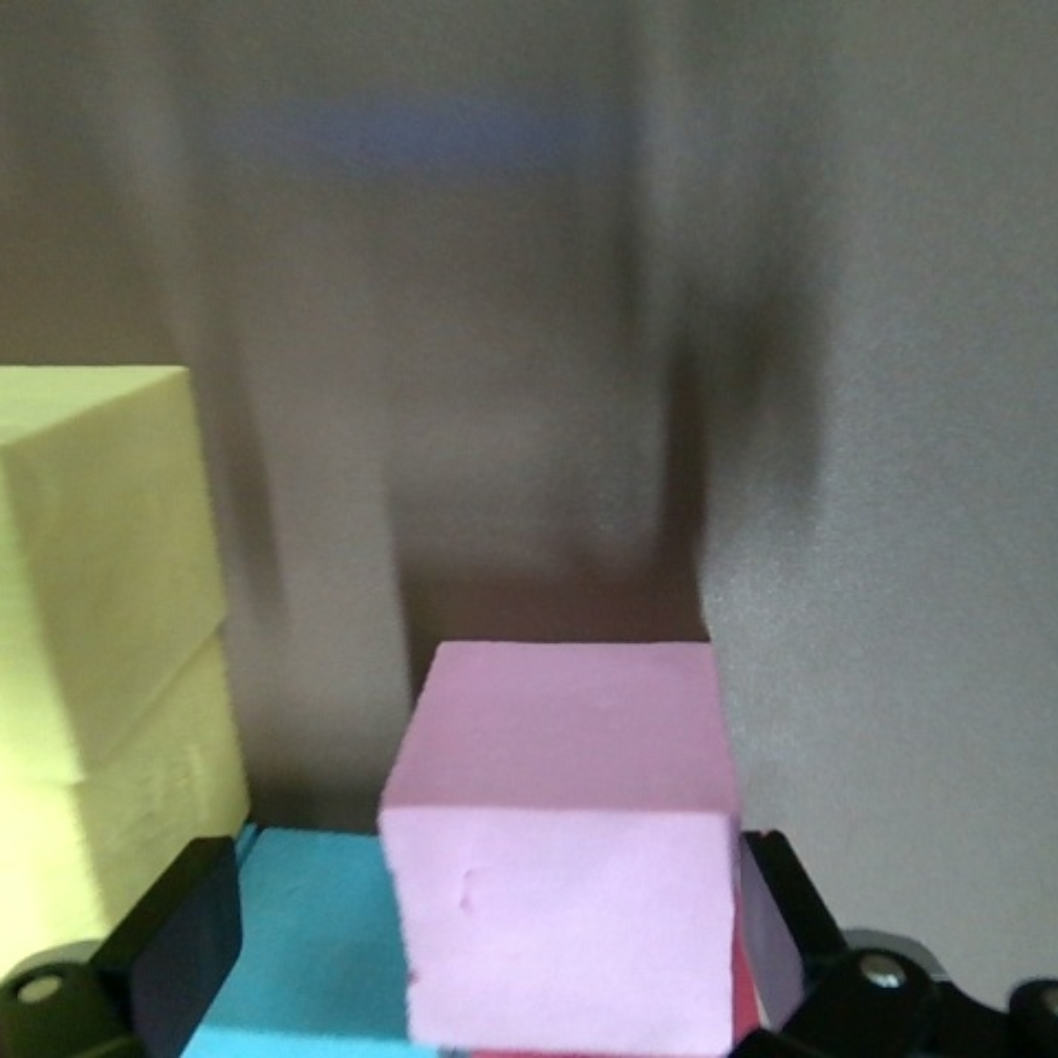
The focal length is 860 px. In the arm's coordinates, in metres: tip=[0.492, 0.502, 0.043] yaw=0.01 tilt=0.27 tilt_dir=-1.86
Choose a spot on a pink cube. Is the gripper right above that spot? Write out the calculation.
Pink cube: pixel (558, 810)
Going straight down, the gripper lands at: (491, 843)
Offset right in the image ≈ 0.013 m
Offset up in the image ≈ 0.019 m
Image right, in the arm's axes = (cos(yaw), sin(yaw)) = (cos(0.01), sin(0.01)) = (1.000, 0.010)
Image up, in the arm's axes = (-sin(yaw), cos(yaw)) = (-0.010, 1.000)
Move = offset right * image right + offset up * image up = 0.013 * (1.000, 0.010) + 0.019 * (-0.010, 1.000) = (0.013, 0.019) m
Target = tip + move = (0.492, 0.502) + (0.013, 0.019) = (0.505, 0.521) m
Distance to move = sqrt(0.013^2 + 0.019^2) = 0.023 m
Lined up (within 0.02 m)? 0.023 >= 0.02, so no
